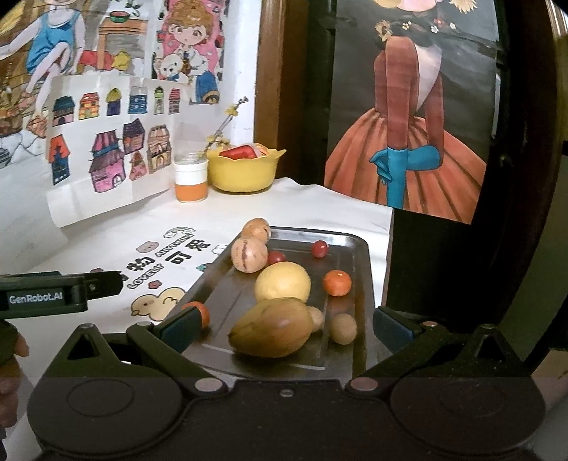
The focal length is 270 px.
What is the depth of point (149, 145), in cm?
48.1
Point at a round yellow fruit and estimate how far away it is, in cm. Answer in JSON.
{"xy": [284, 279], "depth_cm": 25.9}
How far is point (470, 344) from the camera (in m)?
0.06
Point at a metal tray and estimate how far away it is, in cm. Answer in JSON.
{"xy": [223, 288], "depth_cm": 31.7}
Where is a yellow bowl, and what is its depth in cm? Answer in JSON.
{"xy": [243, 175], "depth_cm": 60.7}
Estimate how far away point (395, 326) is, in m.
0.10
